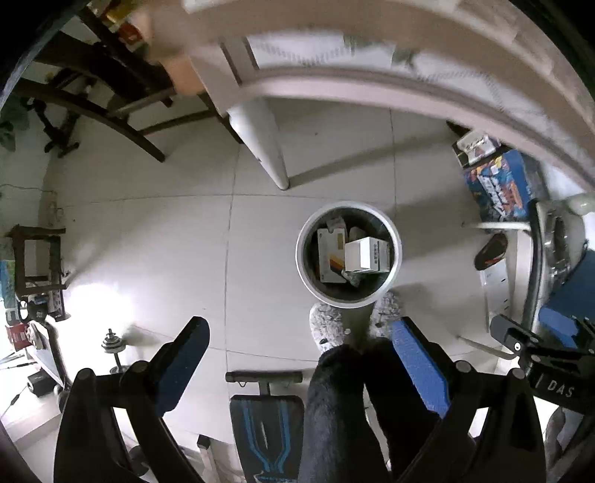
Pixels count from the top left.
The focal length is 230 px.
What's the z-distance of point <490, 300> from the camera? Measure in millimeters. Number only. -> 713
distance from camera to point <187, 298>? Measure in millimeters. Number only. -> 786
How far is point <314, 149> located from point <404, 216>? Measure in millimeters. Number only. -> 401
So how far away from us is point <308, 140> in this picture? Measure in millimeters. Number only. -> 760
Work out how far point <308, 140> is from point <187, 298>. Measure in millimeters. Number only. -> 750
